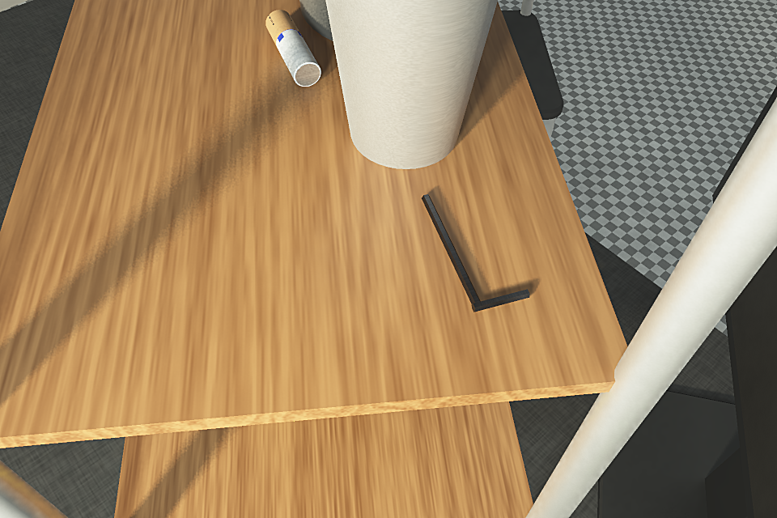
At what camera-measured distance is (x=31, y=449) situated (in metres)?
0.604

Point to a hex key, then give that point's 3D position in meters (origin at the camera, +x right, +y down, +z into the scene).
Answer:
(461, 269), at (0.029, 0.004, 0.265)

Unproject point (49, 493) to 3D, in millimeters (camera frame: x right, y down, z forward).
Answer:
(-295, 204, 580)

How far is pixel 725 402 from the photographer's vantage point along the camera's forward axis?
63.6cm

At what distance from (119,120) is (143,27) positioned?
0.078m

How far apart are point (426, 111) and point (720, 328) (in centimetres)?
169.0

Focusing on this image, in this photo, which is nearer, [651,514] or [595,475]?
[595,475]

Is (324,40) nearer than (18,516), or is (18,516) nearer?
(18,516)

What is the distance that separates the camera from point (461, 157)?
30.9 centimetres

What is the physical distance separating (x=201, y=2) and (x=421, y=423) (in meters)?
0.286

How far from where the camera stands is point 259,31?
36.7 cm

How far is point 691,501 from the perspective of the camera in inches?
22.73

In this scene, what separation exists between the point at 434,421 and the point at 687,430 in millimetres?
319

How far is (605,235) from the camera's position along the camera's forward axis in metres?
1.904

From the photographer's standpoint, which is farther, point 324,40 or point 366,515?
point 366,515

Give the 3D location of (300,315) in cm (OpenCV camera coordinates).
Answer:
(-3.4, 2.1, 25.4)

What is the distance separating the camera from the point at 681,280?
18.9cm

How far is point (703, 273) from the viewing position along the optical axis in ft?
0.590
